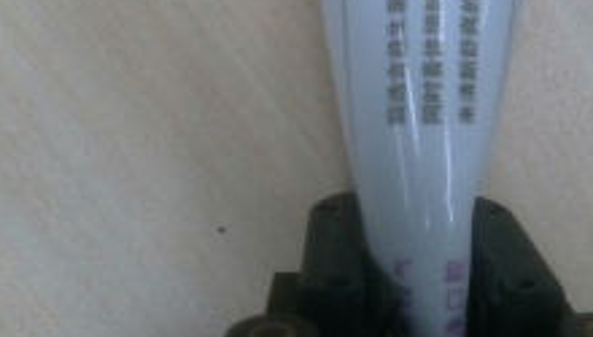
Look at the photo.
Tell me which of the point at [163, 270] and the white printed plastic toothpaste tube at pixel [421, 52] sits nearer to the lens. white printed plastic toothpaste tube at pixel [421, 52]
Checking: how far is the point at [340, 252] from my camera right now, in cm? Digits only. 8.0
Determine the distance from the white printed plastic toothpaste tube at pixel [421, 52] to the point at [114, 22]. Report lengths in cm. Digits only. 6.0
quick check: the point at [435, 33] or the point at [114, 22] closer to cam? point at [435, 33]
